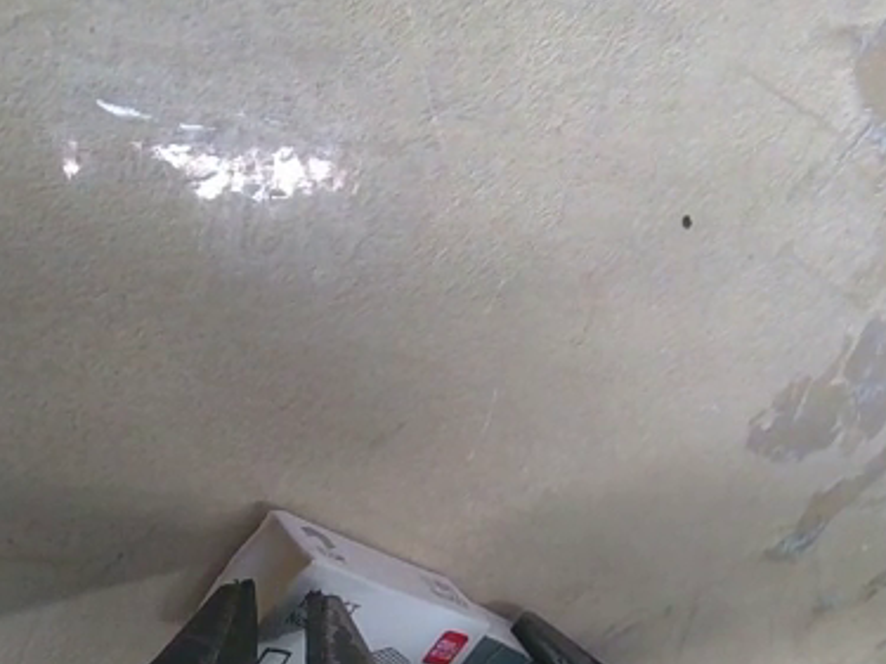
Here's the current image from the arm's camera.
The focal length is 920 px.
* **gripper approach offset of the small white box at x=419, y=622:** 9 millimetres
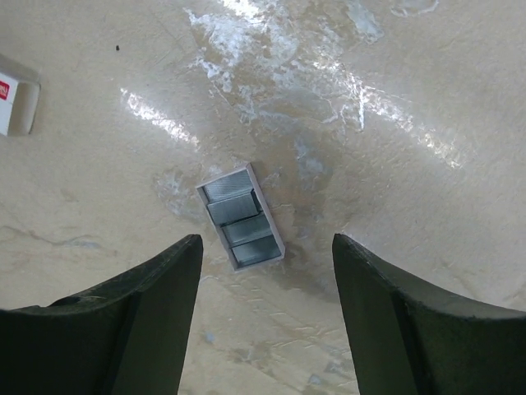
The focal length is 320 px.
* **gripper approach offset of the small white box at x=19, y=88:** 67 millimetres
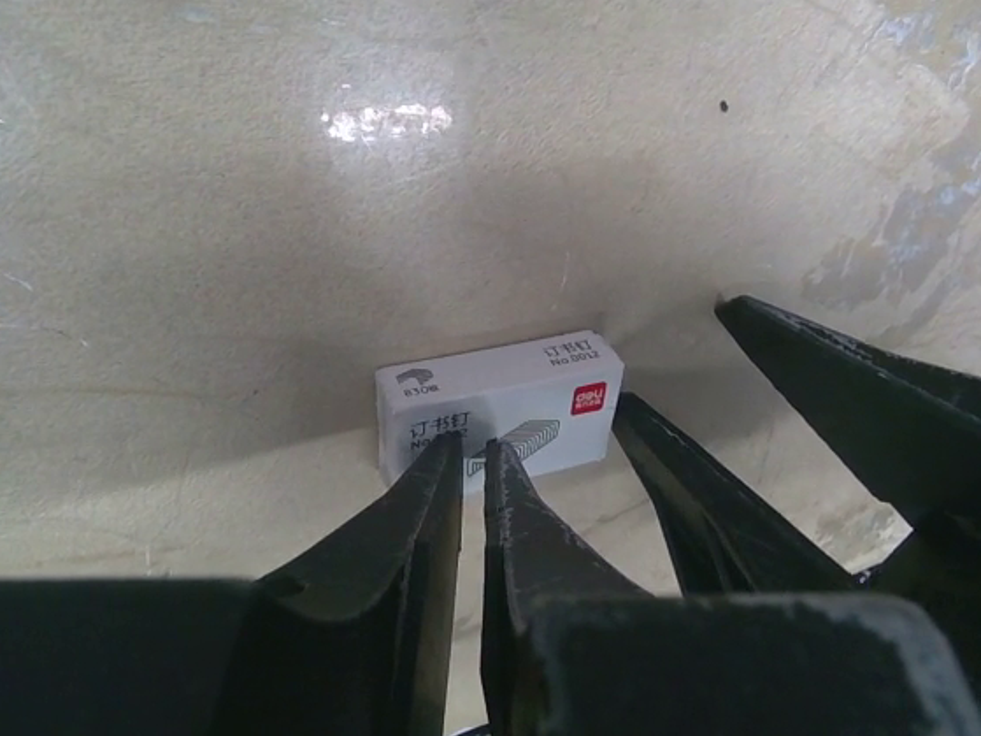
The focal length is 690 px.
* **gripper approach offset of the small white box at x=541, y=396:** 11 millimetres
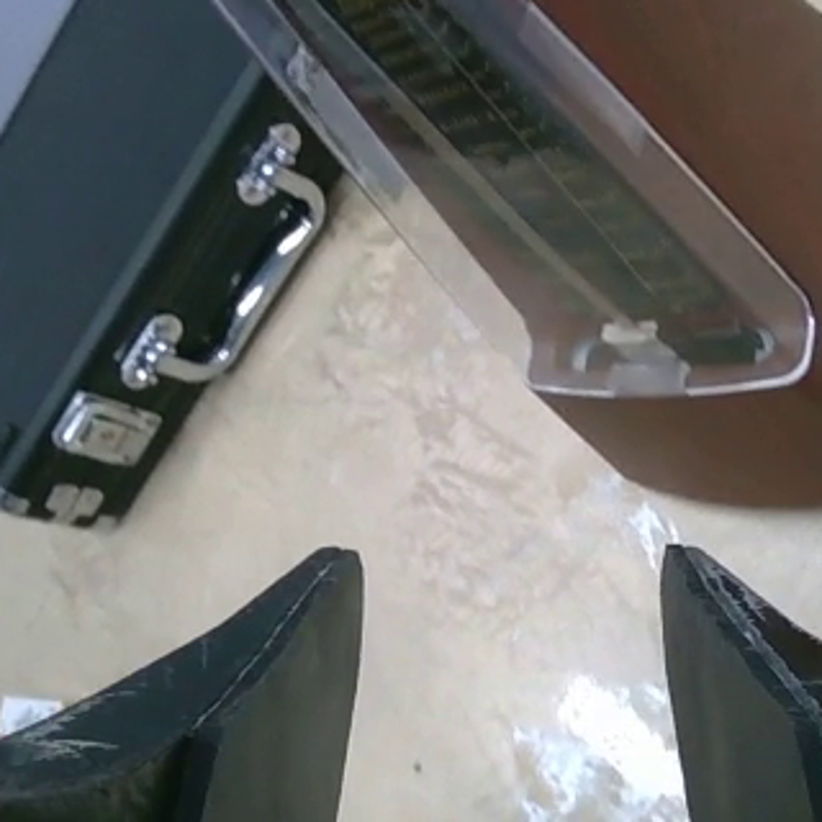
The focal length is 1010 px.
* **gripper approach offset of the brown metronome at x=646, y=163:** 73 millimetres
